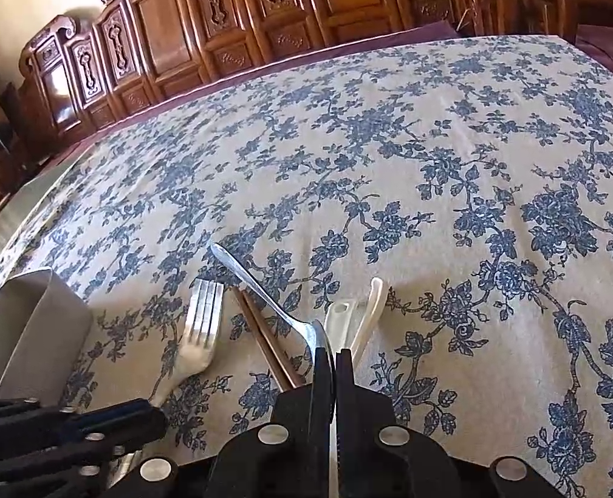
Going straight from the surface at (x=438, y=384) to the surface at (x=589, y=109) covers 31.8 centimeters.
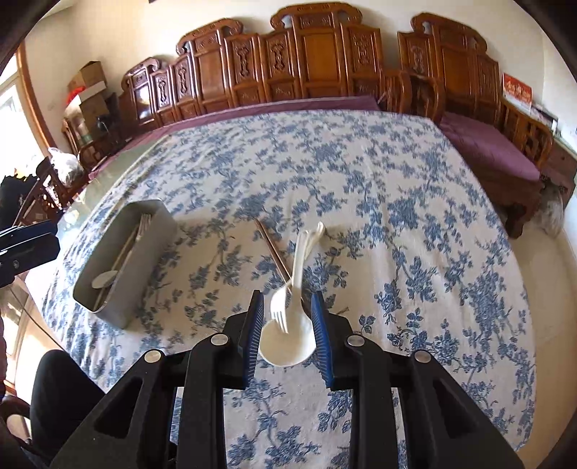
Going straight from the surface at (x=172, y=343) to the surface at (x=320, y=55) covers 138.2 centimeters.
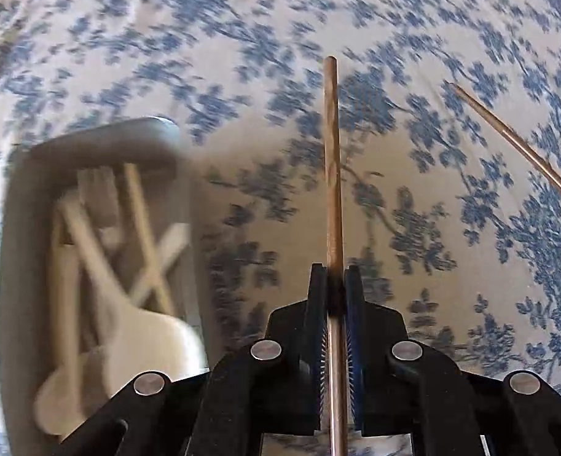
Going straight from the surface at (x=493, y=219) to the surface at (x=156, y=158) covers 22.4 centimeters.
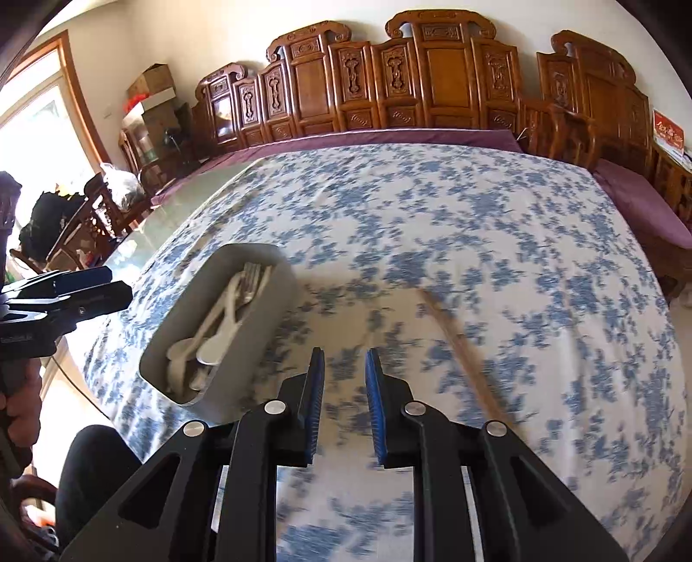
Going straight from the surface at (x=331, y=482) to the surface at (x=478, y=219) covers 37.1 centimeters.
